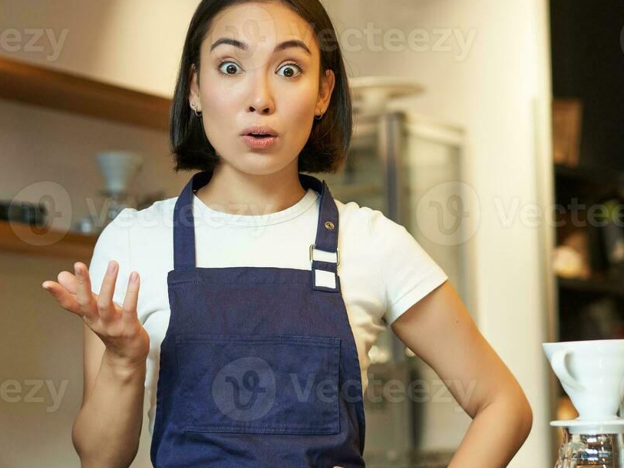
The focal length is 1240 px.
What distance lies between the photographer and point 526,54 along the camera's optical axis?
4.18 m

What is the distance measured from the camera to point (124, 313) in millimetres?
1316

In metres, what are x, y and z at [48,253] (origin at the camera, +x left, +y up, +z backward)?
(0.69, -0.05, -3.25)

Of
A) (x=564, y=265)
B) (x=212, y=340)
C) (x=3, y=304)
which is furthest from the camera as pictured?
(x=564, y=265)

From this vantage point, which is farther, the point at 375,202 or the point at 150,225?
the point at 375,202

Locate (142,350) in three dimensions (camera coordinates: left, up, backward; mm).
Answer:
(191, -131, -1395)

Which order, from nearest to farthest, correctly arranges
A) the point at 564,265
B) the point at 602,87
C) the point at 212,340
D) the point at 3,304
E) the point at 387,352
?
the point at 212,340
the point at 3,304
the point at 387,352
the point at 564,265
the point at 602,87

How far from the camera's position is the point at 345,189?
4.19 metres

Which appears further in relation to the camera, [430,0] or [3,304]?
[430,0]

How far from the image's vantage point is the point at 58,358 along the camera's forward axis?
132 inches

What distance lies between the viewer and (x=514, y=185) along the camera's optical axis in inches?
164

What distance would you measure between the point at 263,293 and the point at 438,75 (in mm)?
2890

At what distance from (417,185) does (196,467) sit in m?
2.76

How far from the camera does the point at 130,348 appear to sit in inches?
54.3

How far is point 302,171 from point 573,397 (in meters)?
0.59

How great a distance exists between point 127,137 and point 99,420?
2.17m

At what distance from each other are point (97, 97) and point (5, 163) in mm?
292

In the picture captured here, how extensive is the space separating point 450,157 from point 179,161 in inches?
100

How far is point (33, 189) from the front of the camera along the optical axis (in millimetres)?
3255

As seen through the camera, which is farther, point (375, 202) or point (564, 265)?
point (564, 265)

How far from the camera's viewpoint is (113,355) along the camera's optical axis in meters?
1.41

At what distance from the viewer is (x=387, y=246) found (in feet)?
5.40

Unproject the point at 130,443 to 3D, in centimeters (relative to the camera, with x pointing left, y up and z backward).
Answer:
(23, -26, -155)
